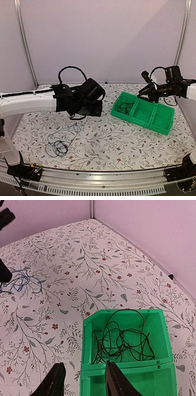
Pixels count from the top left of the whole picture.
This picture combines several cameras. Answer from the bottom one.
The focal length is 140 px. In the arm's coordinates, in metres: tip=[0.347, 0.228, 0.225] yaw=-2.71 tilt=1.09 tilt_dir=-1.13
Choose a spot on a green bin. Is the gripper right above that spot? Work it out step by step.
Green bin: pixel (87, 357)
Spot straight below the gripper: (87, 380)
Gap right in the image ≈ 0.002 m
Gap up in the image ≈ 0.047 m
Image right, in the arm's axes = (cos(yaw), sin(yaw)) = (cos(-2.71), sin(-2.71)) = (-0.908, -0.418)
Image up, in the arm's axes = (-sin(yaw), cos(yaw)) = (0.418, -0.908)
Move = gap right × image right + gap up × image up = 0.002 × (-0.908, -0.418) + 0.047 × (0.418, -0.908) = (0.018, -0.044) m
Goal = tip + move = (0.347, 0.228) + (0.018, -0.044) = (0.365, 0.184) m
Length of the move = √(0.018² + (-0.044)²) = 0.048 m
Lined up (within 0.02 m)? 0.048 ≥ 0.02, so no
